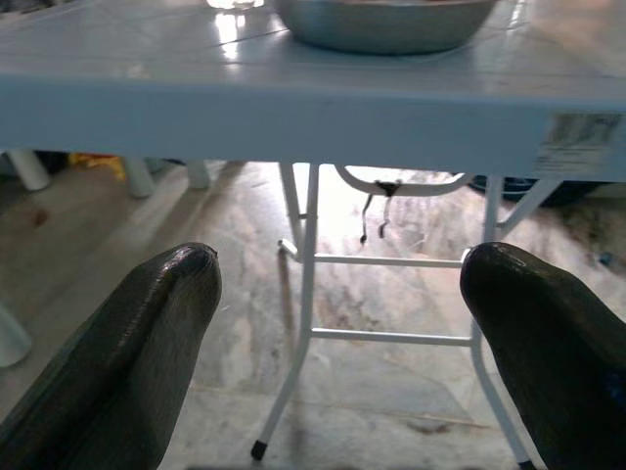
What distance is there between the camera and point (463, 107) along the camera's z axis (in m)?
0.194

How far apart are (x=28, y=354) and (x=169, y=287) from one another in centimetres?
109.9

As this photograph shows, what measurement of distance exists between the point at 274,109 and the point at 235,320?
0.864 metres

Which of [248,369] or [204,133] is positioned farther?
[248,369]

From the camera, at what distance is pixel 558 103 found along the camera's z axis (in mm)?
191

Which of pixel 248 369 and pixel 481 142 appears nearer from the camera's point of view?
pixel 481 142

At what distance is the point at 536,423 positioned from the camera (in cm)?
7.6

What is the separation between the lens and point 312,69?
0.223 meters

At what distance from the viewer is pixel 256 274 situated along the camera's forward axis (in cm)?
112.3

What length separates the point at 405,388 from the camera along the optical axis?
0.866 metres

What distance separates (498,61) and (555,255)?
3.682 ft

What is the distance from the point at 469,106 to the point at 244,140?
0.115m

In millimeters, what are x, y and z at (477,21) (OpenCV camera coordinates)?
(99, -131, 244)

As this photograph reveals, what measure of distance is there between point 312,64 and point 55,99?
0.463ft

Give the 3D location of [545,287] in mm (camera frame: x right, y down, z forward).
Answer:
(44, 10, 76)

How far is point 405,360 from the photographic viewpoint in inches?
36.02

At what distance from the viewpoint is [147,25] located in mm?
310

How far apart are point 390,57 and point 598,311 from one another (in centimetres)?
21.0

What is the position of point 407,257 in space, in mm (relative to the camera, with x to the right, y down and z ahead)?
(270, 67, 1182)

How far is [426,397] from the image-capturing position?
2.792 ft

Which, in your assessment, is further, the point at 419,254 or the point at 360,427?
the point at 419,254

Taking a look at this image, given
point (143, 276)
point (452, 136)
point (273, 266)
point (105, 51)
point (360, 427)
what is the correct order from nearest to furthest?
1. point (143, 276)
2. point (452, 136)
3. point (105, 51)
4. point (360, 427)
5. point (273, 266)

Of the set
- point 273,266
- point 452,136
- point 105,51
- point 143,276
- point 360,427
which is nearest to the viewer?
point 143,276
